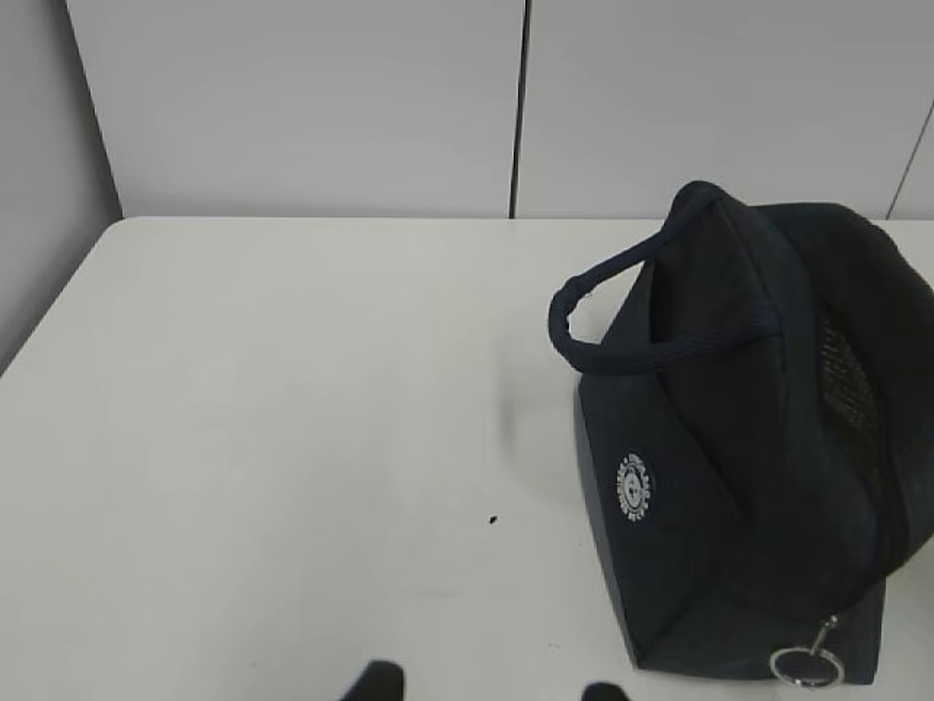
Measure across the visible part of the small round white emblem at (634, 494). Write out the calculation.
True span ≈ 3.5 cm
Edge pixels: (634, 454), (634, 522)
Apparent span = 522 - 454 = 68 px
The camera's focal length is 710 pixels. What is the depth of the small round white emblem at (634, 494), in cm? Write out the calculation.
Distance = focal length * true span / apparent span = 710 * 3.5 / 68 = 36.5 cm
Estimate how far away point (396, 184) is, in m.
0.660
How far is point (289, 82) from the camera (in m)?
0.592
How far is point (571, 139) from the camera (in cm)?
63.7
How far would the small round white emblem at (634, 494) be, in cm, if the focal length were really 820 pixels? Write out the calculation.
Distance = focal length * true span / apparent span = 820 * 3.5 / 68 = 42.2 cm
